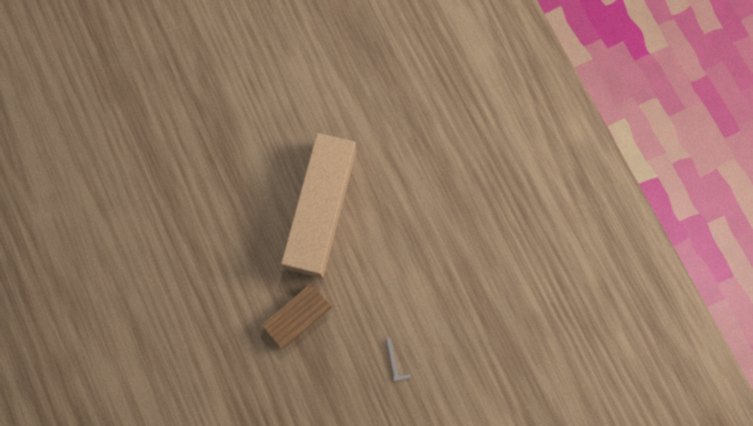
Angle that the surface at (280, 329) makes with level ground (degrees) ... 0 degrees
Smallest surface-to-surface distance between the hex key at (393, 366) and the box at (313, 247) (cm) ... 8.5 centimeters
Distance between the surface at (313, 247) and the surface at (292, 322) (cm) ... 7.5 centimeters
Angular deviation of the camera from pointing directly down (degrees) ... 11 degrees
